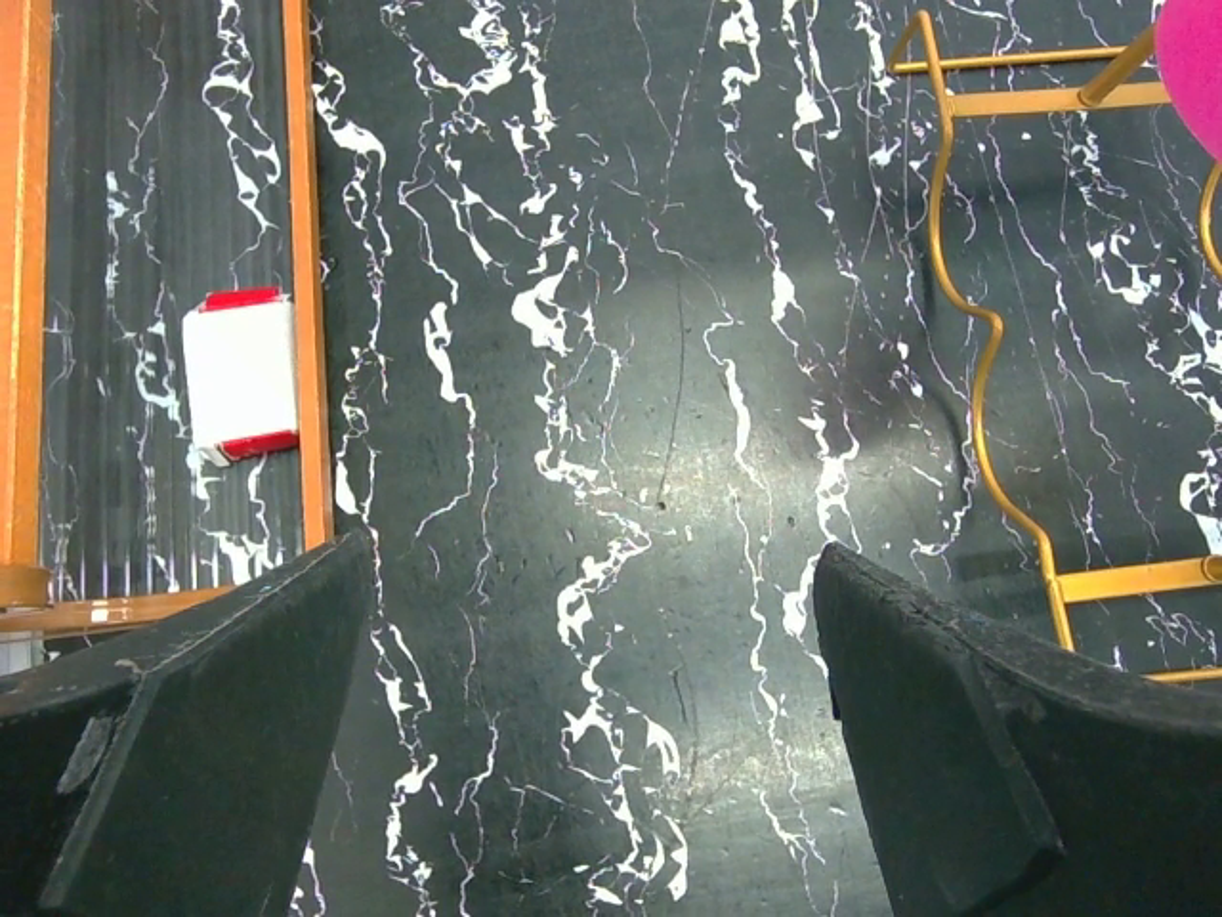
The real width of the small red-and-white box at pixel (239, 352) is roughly 5.2 cm.
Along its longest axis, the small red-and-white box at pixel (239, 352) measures 8.1 cm.
